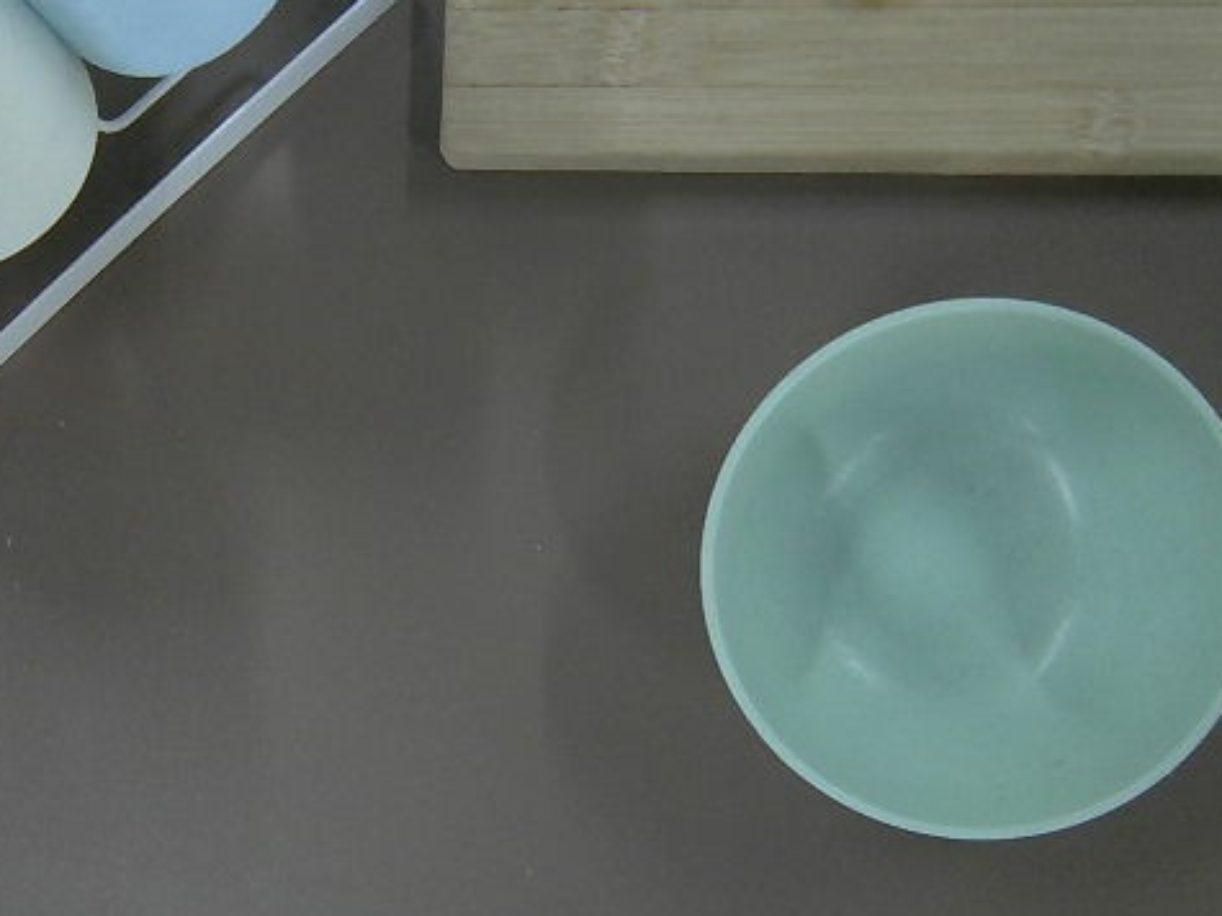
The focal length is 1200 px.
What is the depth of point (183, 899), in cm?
39.7
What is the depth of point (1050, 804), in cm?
31.3
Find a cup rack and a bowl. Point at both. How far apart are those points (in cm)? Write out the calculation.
Cup rack: pixel (168, 132), depth ~ 38.3 cm
Bowl: pixel (986, 526), depth ~ 35.2 cm
Difference in the image plane ~ 27.9 cm
Depth difference = 38.3 - 35.2 = 3.1 cm
Straight-line distance = sqrt(difference in the image plane**2 + depth difference**2) = sqrt(27.9**2 + 3.1**2) = 28.1 cm
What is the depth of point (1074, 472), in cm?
33.9
